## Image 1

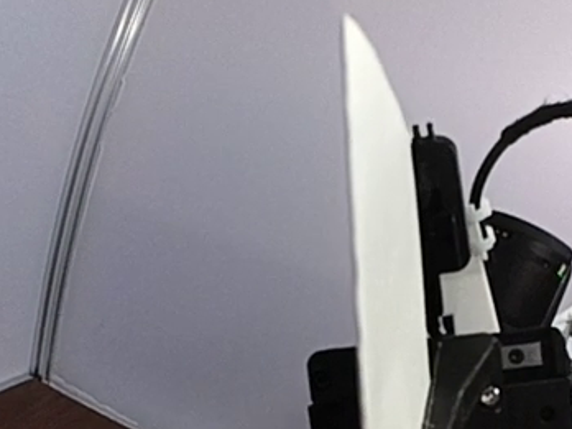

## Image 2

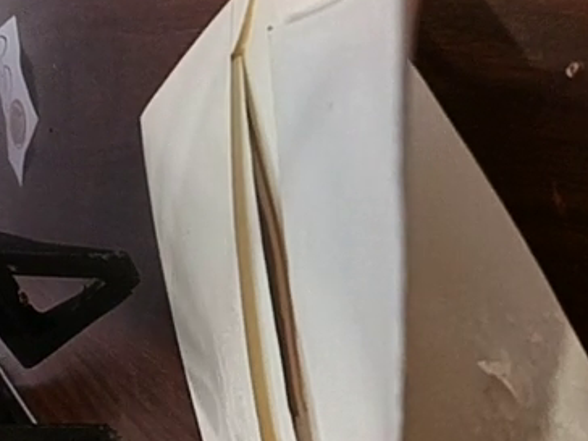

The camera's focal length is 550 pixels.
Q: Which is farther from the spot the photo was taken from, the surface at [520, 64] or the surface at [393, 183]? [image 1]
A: The surface at [520, 64], by depth.
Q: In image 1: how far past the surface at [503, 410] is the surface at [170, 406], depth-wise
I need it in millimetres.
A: By about 661 mm.
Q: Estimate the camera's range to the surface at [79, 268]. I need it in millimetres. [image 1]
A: The camera is 891 mm from the surface at [79, 268].
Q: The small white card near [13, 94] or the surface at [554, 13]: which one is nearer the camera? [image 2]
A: The surface at [554, 13].
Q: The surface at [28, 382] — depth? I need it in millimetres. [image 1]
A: I'd estimate 818 mm.
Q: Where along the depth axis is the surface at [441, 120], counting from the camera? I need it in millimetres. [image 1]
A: Close to 724 mm.
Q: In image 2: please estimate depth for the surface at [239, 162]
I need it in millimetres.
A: It's about 156 mm away.
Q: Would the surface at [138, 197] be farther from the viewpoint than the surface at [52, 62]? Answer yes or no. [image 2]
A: No
